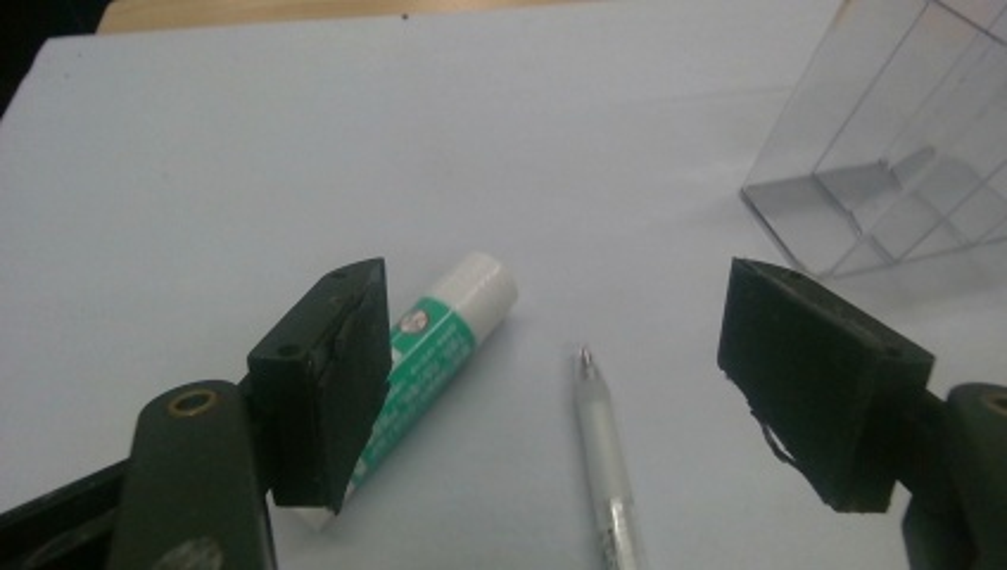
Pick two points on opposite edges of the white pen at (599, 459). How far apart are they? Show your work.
Physical size ≈ 1.2 cm
Edges: (585, 462), (623, 456)
Size in pixels = √((623 − 585)² + (462 − 456)²) = 38 px
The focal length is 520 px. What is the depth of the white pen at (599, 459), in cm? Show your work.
Distance from the camera = focal length × physical size / size in pixels = 520 × 1.2 / 38 = 16.4 cm
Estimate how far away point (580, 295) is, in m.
0.203
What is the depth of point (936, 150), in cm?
15.9
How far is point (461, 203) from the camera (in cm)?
23.0
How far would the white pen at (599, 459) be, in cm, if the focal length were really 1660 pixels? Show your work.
Distance from the camera = focal length × physical size / size in pixels = 1660 × 1.2 / 38 = 52.4 cm
